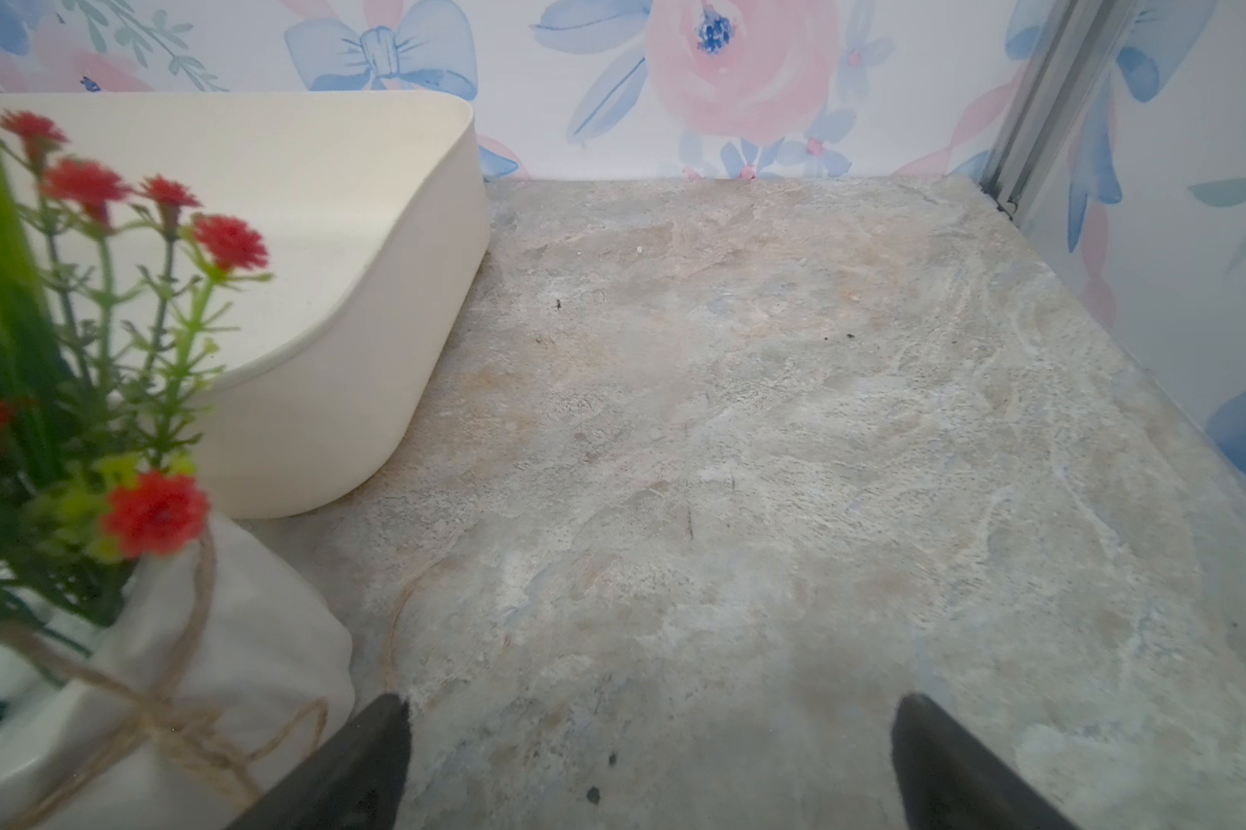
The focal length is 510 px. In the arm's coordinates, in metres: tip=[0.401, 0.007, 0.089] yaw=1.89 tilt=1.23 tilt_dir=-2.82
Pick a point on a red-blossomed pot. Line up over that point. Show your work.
Red-blossomed pot: at (270, 664)
Going straight down, the gripper lands at: (664, 817)
Error right in the image: about -0.108 m
Error up in the image: about 0.024 m
Image right, in the arm's axes = (cos(yaw), sin(yaw)) = (cos(1.89), sin(1.89)) = (-0.314, 0.949)
Image up, in the arm's axes = (-sin(yaw), cos(yaw)) = (-0.949, -0.314)
Move = error right * image right + error up * image up = -0.108 * (-0.314, 0.949) + 0.024 * (-0.949, -0.314) = (0.011, -0.110) m
New position = tip + move = (0.401, 0.007) + (0.011, -0.110) = (0.412, -0.103) m
Length of the move = sqrt(0.011^2 + (-0.110)^2) = 0.111 m
Lined up already (within 0.02 m)? 0.111 >= 0.02, so no
